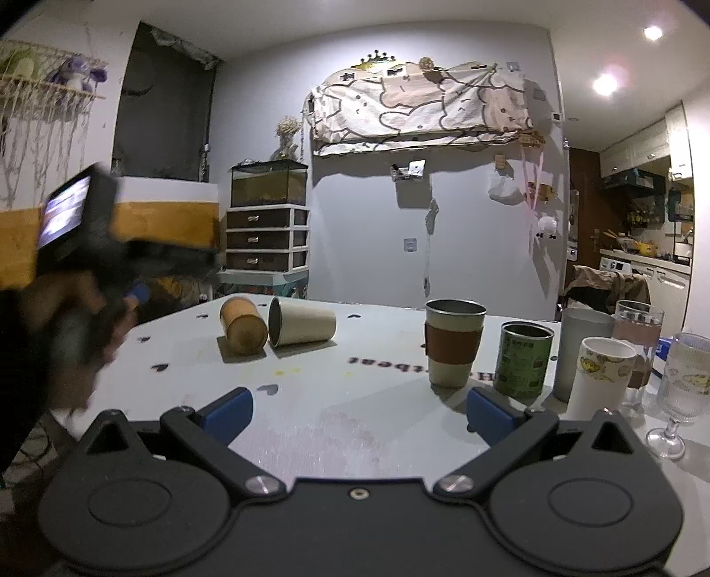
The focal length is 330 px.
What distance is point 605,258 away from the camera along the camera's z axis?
8.277ft

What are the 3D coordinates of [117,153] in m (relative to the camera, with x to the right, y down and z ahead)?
(-1.029, -0.652, 0.991)

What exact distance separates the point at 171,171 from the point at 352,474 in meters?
1.64

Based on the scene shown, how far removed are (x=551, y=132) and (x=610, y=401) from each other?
1.27 meters

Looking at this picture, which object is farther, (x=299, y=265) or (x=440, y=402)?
(x=299, y=265)

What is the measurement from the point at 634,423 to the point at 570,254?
3214mm

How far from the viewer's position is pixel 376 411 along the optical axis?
0.36m

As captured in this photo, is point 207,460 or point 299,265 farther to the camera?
point 299,265

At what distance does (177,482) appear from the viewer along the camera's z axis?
0.05 metres

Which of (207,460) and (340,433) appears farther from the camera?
(340,433)

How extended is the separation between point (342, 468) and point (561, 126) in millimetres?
1453

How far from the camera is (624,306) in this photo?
0.33 m

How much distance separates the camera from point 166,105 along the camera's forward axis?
1.19m

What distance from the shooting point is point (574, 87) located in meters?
1.41

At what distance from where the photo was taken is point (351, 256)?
1451 mm

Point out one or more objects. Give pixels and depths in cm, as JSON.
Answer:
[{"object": "sleeved cup", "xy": [452, 346], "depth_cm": 39.0}]

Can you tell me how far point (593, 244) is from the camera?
2.77 m

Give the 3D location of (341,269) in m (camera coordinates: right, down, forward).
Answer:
(-0.096, -0.176, 1.481)
